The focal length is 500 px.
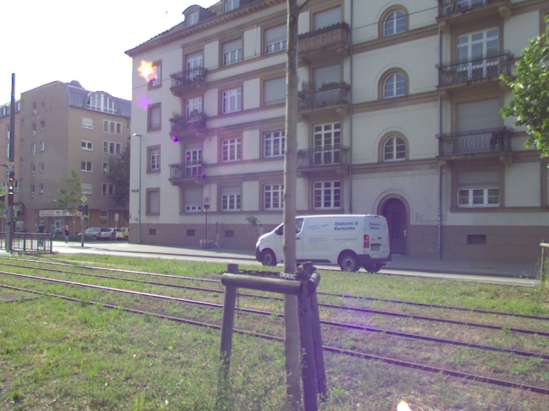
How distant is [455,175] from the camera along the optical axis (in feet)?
79.5

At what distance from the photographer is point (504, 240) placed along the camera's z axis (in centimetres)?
2284

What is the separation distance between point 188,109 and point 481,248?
21.4 metres

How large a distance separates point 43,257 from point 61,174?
40.6 metres

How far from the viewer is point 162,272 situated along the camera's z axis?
15760 mm

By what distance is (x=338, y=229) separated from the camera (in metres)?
16.8

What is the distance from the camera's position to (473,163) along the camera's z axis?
2368cm

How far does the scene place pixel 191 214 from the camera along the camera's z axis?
115ft

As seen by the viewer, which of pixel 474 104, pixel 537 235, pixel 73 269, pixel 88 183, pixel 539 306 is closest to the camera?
pixel 539 306

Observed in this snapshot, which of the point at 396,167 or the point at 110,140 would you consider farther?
the point at 110,140

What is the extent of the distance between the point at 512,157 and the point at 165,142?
23186 mm

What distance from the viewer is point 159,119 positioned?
37.3 m

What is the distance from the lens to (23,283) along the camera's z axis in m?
12.6

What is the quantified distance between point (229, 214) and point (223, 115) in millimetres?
6700

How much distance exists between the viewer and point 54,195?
202ft

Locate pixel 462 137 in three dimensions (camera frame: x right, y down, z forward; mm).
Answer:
(8594, -3044, 24100)

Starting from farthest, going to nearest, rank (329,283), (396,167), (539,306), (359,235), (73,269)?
(396,167) > (73,269) > (359,235) > (329,283) > (539,306)

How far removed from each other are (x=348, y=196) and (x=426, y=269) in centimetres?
786

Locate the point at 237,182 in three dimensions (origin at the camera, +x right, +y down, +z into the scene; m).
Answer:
(-2.39, -1.46, 32.29)

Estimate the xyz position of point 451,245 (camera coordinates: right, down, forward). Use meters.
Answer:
(8.15, 1.82, 24.19)

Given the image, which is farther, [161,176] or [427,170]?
[161,176]

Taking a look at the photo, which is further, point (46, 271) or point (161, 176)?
point (161, 176)

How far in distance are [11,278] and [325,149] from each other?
57.8 ft
